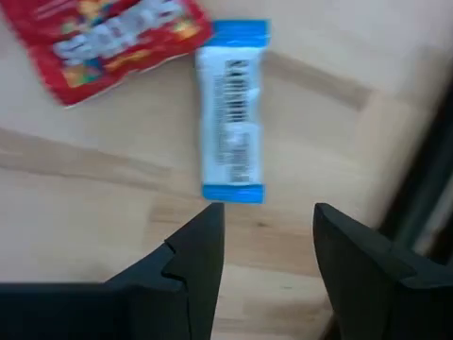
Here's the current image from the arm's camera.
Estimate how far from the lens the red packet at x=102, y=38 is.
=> 0.132 metres from the camera.
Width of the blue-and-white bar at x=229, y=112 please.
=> It measures about 0.029 metres.
